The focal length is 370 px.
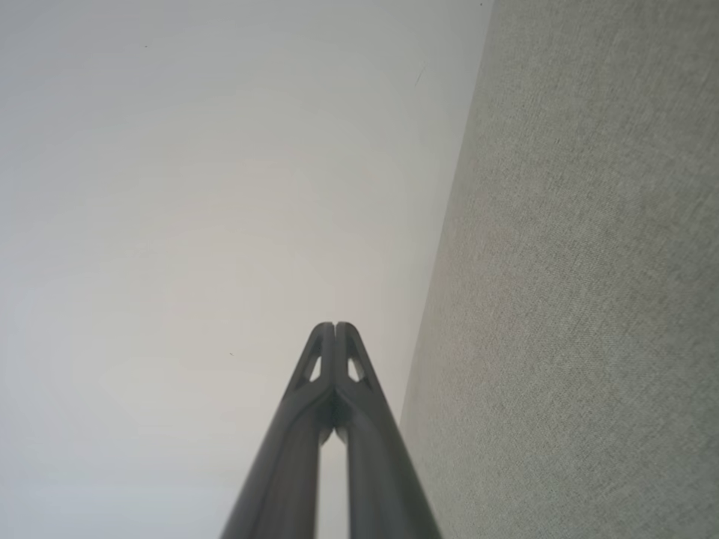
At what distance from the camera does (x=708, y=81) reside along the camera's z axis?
125mm

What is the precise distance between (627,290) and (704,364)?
0.127 ft

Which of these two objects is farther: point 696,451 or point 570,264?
point 570,264

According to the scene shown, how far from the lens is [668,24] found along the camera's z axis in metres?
0.138

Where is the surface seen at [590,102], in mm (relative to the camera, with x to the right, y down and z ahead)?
(109, -79, 179)

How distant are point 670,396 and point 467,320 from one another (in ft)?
0.607

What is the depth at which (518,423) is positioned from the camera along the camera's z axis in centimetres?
24.1

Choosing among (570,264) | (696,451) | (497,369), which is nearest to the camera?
(696,451)

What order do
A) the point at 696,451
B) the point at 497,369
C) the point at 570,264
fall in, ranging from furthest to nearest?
the point at 497,369 > the point at 570,264 > the point at 696,451

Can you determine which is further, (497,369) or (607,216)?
(497,369)

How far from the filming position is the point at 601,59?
173 millimetres

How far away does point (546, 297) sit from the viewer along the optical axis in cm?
21.4

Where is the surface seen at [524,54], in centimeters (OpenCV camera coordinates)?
(10.7, -14.0, 24.5)

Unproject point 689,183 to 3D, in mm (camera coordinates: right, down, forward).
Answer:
(114, -30, 133)

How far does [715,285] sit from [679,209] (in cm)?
2.9

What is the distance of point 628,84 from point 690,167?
48mm

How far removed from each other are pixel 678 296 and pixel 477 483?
0.760 ft

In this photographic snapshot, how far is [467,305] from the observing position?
328mm

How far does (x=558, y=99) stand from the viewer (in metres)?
0.206

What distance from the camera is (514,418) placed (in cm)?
24.6

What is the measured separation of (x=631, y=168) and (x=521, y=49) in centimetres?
14.1

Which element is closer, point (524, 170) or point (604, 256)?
point (604, 256)

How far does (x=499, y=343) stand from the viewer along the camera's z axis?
267mm
